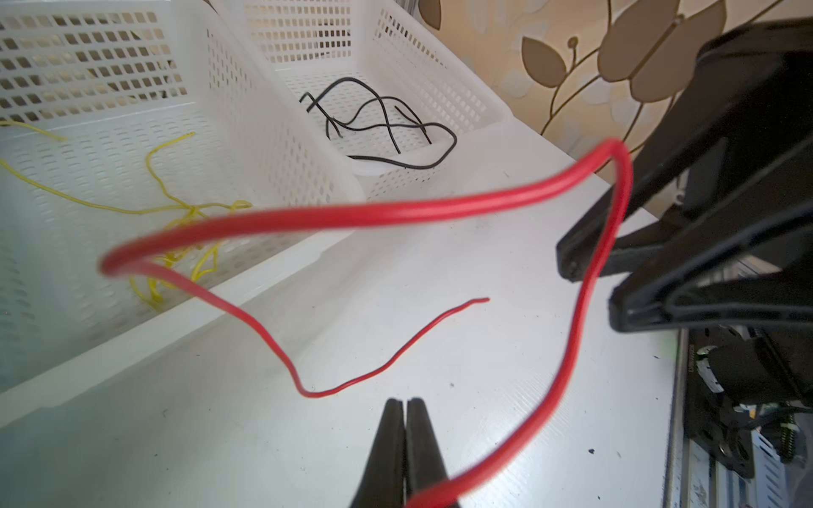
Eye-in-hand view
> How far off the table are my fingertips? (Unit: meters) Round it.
The tips are 0.18 m up.
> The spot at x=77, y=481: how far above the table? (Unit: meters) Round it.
Its height is 0.00 m.
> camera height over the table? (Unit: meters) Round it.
It's 0.28 m up.
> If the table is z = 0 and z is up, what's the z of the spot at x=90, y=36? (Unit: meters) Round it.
Its height is 0.07 m.
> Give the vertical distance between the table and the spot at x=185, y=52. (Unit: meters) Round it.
Its height is 0.06 m.
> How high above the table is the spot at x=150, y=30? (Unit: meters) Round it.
It's 0.08 m up.
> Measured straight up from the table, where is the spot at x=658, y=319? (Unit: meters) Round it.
Its height is 0.22 m.
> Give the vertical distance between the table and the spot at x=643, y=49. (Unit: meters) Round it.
Its height is 0.16 m.
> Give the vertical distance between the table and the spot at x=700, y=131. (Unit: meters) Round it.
It's 0.25 m up.
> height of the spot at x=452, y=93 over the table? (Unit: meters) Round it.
It's 0.07 m up.
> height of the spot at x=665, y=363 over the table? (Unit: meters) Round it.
Its height is 0.00 m.
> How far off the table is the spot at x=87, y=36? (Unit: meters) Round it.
It's 0.07 m up.
